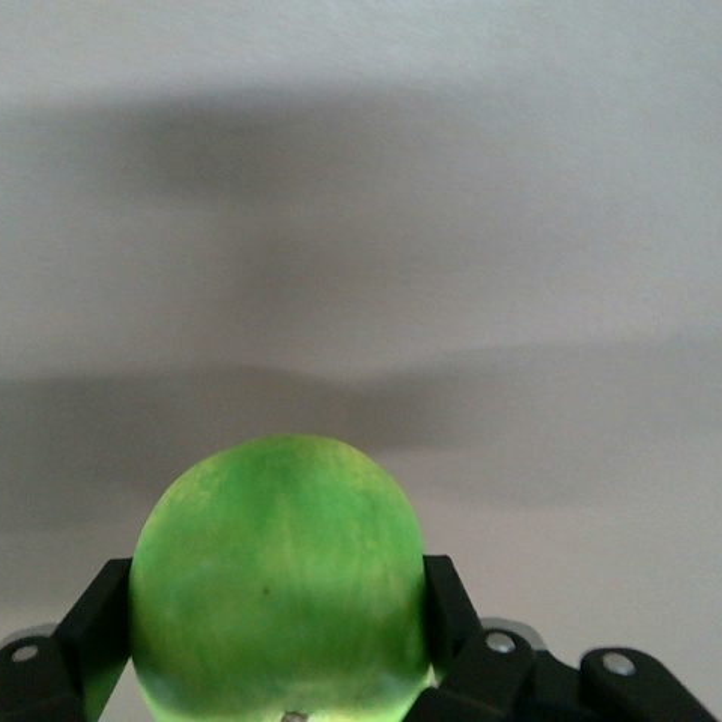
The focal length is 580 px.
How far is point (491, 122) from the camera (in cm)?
18.2
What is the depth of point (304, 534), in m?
0.126
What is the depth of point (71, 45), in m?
0.176
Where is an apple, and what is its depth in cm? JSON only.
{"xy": [279, 564], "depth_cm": 12.2}
